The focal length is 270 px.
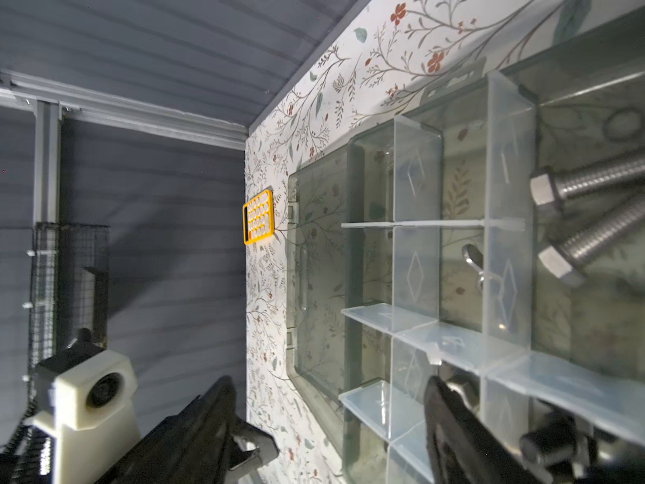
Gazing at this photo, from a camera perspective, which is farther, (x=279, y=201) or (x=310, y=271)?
(x=279, y=201)

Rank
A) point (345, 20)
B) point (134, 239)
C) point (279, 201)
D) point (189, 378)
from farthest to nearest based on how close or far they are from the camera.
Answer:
point (189, 378) → point (134, 239) → point (279, 201) → point (345, 20)

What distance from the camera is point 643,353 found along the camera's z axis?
12.8 cm

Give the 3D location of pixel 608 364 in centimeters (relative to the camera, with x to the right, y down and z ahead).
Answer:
(15.0, 6.0, 13.8)

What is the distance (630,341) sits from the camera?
0.431 feet

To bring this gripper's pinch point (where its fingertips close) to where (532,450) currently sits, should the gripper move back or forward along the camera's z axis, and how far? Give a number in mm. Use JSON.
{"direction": "forward", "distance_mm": 42}

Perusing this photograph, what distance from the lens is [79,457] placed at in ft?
0.56

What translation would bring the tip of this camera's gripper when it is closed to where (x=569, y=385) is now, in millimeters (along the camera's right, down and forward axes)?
(115, 15, 30)

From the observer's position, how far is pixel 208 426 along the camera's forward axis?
0.243 ft

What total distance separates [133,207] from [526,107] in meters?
0.72

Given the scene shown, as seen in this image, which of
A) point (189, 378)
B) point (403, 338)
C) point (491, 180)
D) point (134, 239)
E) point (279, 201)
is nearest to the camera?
point (491, 180)

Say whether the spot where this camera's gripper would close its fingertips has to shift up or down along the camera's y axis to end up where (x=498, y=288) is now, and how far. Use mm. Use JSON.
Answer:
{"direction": "up", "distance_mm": 25}

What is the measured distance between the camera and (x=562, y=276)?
0.441 feet

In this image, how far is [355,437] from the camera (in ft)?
0.86

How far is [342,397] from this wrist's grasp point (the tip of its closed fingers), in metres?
0.17

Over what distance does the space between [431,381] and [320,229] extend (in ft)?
0.99

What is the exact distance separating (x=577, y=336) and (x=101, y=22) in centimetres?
61.4

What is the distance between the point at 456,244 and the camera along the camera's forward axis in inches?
8.27

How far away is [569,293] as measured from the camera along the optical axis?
0.496 ft

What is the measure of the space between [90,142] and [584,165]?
0.79 m

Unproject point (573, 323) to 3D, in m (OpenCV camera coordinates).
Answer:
(0.142, 0.043, 0.150)

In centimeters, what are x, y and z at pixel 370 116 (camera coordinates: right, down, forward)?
(5.3, -12.9, 29.4)

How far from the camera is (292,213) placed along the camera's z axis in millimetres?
437

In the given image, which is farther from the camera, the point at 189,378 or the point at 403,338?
the point at 189,378

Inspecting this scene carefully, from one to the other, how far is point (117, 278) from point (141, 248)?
74mm

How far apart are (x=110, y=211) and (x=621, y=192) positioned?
2.536 feet

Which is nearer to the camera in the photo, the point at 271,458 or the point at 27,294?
the point at 271,458
